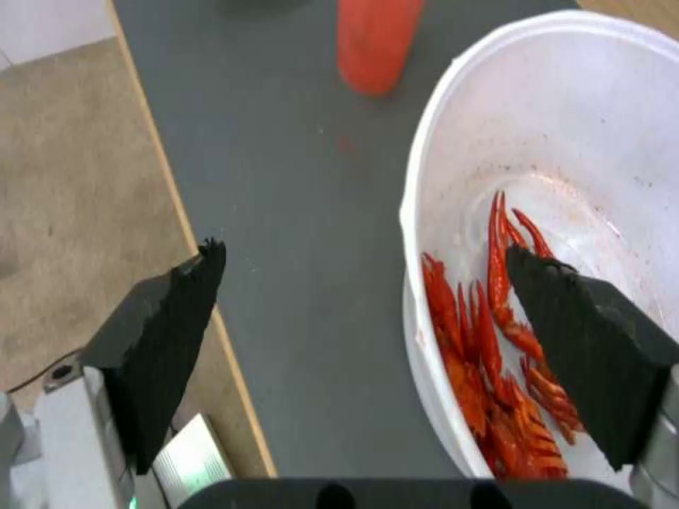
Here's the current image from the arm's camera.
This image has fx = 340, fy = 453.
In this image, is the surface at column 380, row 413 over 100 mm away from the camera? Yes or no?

Yes

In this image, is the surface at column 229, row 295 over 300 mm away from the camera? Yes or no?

No

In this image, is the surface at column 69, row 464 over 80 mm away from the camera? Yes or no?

No

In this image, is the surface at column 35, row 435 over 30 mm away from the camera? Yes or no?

Yes

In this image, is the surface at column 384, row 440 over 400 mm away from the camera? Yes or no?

No

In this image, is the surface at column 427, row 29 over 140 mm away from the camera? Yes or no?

Yes

